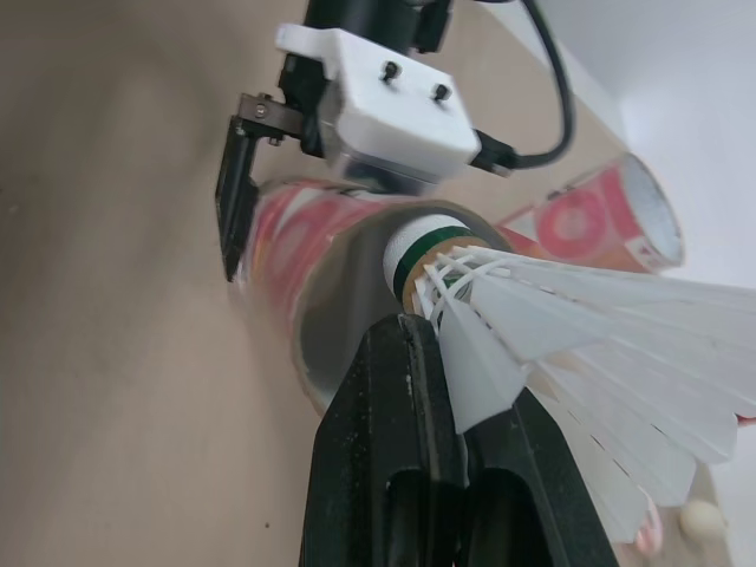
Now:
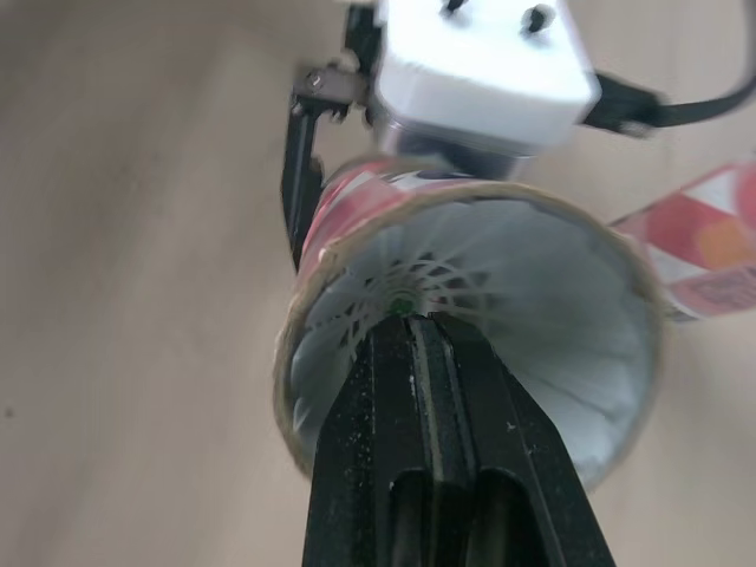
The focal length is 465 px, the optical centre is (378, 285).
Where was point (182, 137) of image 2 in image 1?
[82, 145]
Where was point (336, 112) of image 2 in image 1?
[272, 138]
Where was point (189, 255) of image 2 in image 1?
[98, 262]
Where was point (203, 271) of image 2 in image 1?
[114, 277]
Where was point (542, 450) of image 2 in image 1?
on the gripper
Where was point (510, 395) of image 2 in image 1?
on the gripper
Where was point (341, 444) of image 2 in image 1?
on the gripper
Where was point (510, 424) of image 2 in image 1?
on the gripper
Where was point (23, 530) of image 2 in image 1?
out of view
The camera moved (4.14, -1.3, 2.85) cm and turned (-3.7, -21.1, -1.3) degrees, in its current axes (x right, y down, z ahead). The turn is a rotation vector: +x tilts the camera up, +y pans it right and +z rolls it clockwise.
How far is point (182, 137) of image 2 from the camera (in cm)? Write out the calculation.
Same point in image 1: (82, 145)
Lens distortion: small
Corrected for the turn = (82, 145) rotated by (3.7, 21.1, 1.3) degrees = (284, 130)
Disparity in x = 284 - 182 = 102 px
Pixels from centre = 284 - 378 = -94 px
Depth = (focal length * move right - pixels from centre * move ahead) / disparity = (465 * 4.14 - (-94) * 2.85) / 102 = (1925.1 - (-267.9)) / 102 = 2193 / 102 = 21.5 cm
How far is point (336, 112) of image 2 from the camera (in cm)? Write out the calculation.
Same point in image 1: (272, 138)
Lens distortion: small
Corrected for the turn = (272, 138) rotated by (3.7, 21.1, 1.3) degrees = (449, 106)
Disparity in x = 449 - 336 = 113 px
Pixels from centre = 449 - 378 = 71 px
Depth = (focal length * move right - pixels from centre * move ahead) / disparity = (465 * 4.14 - 71 * 2.85) / 113 = (1925.1 - 202.35) / 113 = 1722.75 / 113 = 15.2 cm
